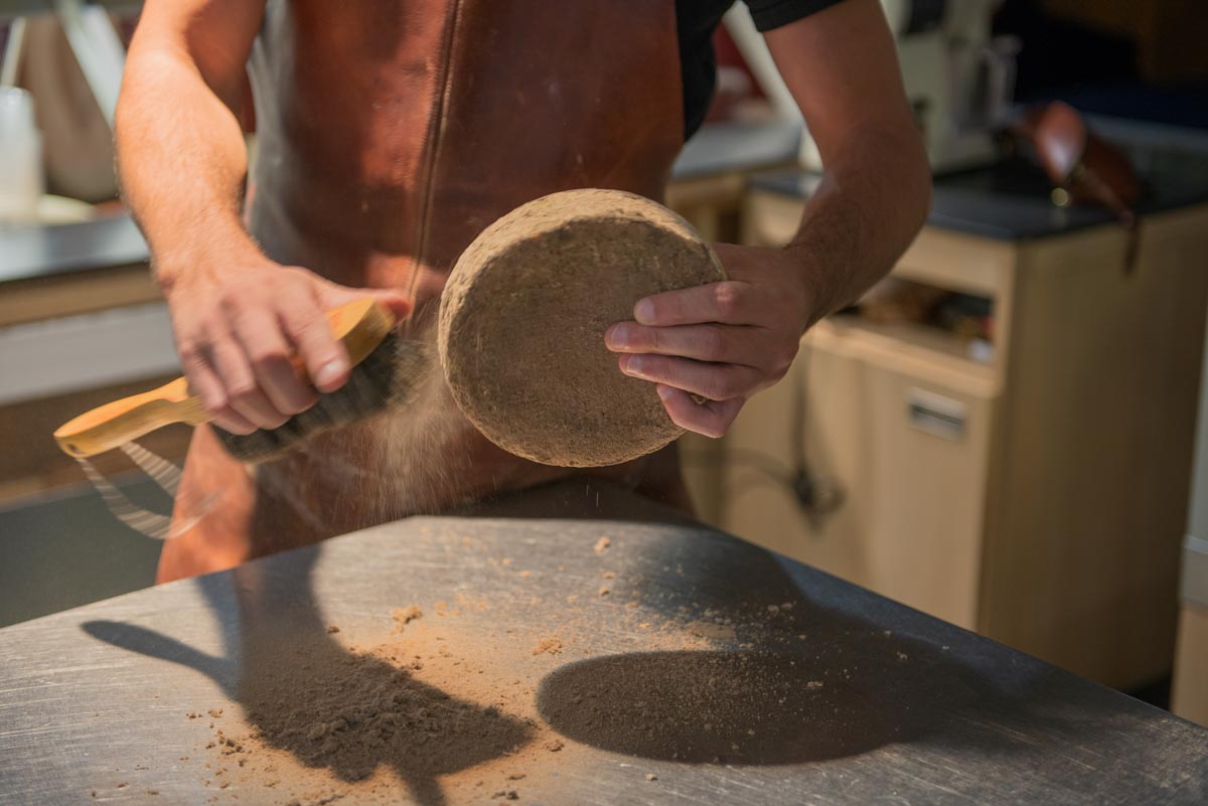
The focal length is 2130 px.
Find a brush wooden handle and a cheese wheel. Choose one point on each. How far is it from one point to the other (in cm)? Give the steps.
Brush wooden handle: pixel (187, 406), depth ≈ 139.0 cm
Cheese wheel: pixel (564, 322), depth ≈ 147.0 cm
Difference in the image plane ≈ 25.1 cm
Depth difference = 147.0 − 139.0 = 8.0 cm
Distance = √(difference in the image plane² + depth difference²) = √(25.1² + 8.0²) = 26.3 cm
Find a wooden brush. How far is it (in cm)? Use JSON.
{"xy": [330, 411], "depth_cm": 143.6}
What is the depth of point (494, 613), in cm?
158.5
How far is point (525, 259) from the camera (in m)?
1.431
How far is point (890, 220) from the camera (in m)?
1.692
